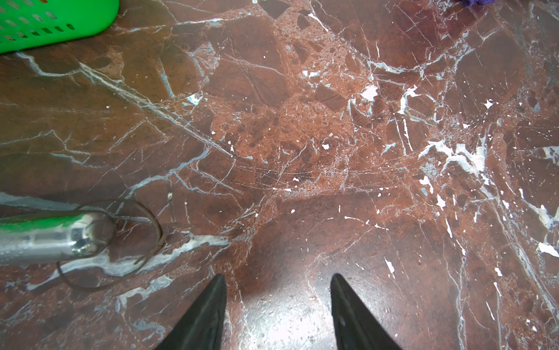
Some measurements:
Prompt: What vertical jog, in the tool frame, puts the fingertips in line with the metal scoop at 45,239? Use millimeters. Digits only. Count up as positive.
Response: +12

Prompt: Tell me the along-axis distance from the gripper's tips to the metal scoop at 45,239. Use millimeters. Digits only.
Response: 19

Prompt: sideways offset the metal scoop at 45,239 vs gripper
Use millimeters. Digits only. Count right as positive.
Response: -123

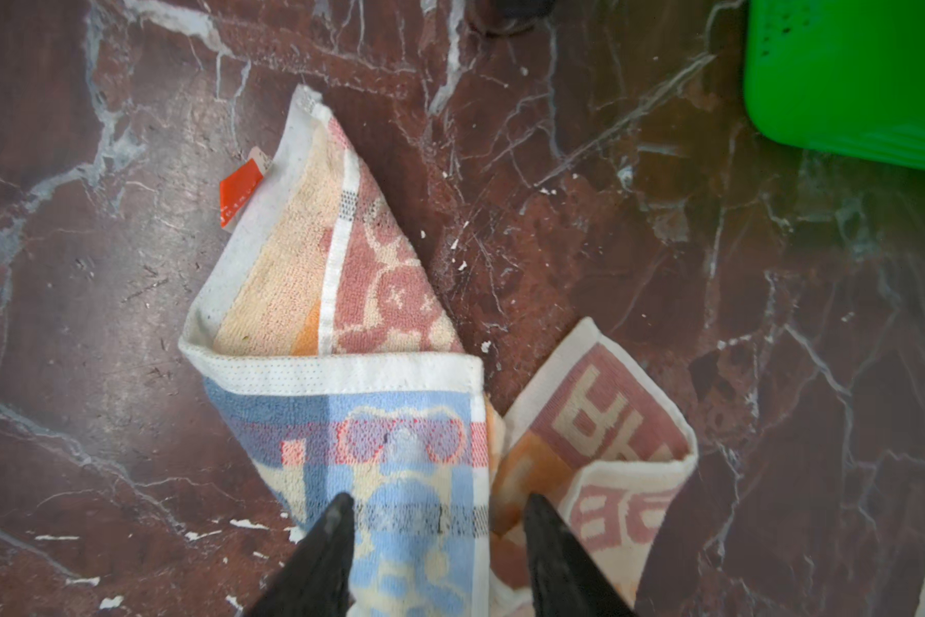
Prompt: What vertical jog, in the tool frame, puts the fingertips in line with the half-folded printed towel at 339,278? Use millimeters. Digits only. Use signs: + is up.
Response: +32

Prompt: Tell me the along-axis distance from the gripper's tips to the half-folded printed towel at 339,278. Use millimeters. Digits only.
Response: 78

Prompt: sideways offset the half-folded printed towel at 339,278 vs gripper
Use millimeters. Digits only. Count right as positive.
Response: -39

